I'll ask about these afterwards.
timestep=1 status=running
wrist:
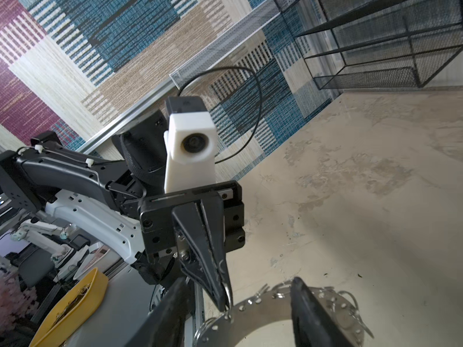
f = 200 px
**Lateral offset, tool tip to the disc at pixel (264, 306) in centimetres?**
right 1.7

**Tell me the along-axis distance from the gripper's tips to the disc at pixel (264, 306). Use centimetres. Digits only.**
1.2

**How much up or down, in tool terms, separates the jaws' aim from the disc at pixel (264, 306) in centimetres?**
down 3.8

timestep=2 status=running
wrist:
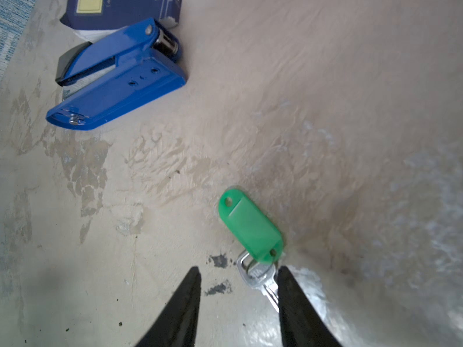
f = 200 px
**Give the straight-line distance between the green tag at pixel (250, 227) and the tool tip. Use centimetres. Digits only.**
2.9

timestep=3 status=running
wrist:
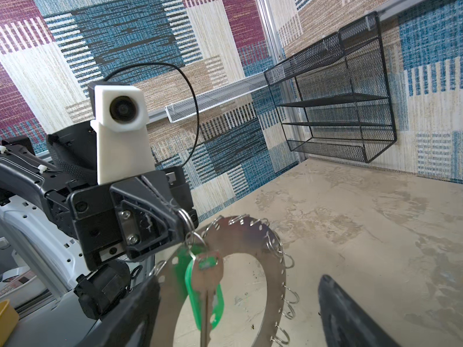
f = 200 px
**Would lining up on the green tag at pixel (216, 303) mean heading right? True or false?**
False

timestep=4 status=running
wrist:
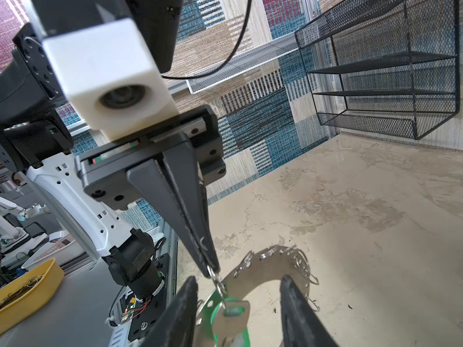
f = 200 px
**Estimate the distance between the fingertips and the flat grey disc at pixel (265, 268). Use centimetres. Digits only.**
5.4

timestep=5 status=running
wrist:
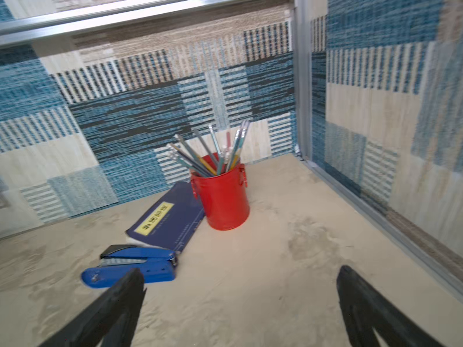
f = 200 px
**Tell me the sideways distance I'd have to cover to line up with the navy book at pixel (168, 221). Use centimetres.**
left 14.5

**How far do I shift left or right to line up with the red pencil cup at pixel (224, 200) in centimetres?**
left 2.3

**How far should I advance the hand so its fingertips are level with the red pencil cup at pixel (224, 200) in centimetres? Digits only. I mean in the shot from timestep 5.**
22.9

